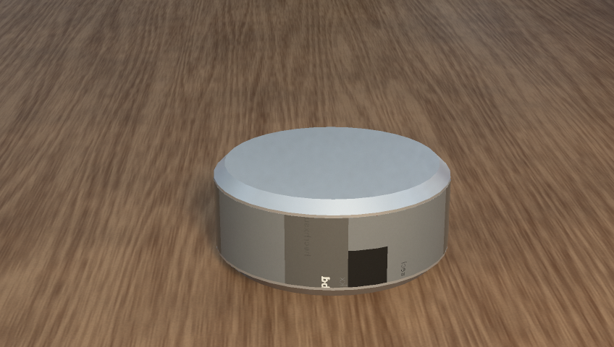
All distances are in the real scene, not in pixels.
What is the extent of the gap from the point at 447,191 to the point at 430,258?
2.4 cm

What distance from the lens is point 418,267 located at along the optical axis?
14.59 inches

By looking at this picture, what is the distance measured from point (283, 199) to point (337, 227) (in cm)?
2.0

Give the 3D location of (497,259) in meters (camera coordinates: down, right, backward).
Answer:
(0.031, 0.069, -0.393)

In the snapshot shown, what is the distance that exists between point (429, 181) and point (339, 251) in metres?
0.04

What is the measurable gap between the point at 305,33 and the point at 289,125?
0.665 feet

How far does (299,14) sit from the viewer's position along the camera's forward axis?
0.79 metres

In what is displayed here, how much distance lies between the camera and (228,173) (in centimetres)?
37.8

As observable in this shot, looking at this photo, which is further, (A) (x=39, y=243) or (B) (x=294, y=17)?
(B) (x=294, y=17)

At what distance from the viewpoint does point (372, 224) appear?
0.35 m

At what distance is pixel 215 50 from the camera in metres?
0.69

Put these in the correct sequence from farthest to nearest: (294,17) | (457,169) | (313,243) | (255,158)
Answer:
(294,17) → (457,169) → (255,158) → (313,243)

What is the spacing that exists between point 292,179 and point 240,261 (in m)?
0.03

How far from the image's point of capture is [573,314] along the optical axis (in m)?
0.35

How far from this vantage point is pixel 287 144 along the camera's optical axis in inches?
16.01

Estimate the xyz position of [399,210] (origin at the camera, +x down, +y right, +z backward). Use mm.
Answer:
(12, 30, -358)

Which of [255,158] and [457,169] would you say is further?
[457,169]

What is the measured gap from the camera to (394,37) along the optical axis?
72.0 centimetres

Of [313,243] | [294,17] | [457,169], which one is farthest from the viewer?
[294,17]

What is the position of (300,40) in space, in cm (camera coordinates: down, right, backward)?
(-8.8, -0.4, -71.5)

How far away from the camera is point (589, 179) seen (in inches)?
18.49

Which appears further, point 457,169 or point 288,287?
point 457,169

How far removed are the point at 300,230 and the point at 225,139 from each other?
17.5 centimetres
